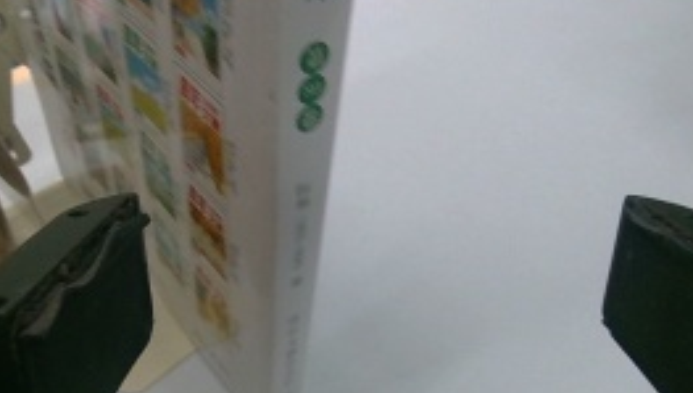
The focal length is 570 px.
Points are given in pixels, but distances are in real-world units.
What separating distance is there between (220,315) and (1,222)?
0.12m

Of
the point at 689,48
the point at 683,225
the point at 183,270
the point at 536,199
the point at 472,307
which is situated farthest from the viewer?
the point at 689,48

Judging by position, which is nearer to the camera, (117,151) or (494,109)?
(117,151)

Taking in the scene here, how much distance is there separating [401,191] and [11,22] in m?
0.20

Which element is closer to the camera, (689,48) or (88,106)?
(88,106)

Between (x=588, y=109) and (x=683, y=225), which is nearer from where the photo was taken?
(x=683, y=225)

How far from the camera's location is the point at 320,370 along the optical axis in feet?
0.77

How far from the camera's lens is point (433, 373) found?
23.4 centimetres

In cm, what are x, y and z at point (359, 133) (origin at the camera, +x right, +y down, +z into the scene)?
(0.8, -3.6, 33.3)

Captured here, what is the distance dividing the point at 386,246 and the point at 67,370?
211 mm

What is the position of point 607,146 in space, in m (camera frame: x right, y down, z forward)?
(0.147, -0.028, 0.325)

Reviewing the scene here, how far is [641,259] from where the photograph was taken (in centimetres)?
9.2

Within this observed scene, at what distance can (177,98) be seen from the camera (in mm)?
158

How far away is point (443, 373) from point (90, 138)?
177mm

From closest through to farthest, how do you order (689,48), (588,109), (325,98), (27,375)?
(27,375) < (325,98) < (588,109) < (689,48)

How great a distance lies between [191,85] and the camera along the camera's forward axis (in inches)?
5.81

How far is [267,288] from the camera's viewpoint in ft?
0.52

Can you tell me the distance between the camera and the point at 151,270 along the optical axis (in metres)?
0.25

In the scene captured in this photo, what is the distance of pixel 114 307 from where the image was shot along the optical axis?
0.295 ft

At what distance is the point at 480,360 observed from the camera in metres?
0.24

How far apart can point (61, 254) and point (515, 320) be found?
0.21m

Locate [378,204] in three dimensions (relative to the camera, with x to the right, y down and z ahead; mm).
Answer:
(16, 4, 297)

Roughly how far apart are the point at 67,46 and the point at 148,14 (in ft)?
0.27
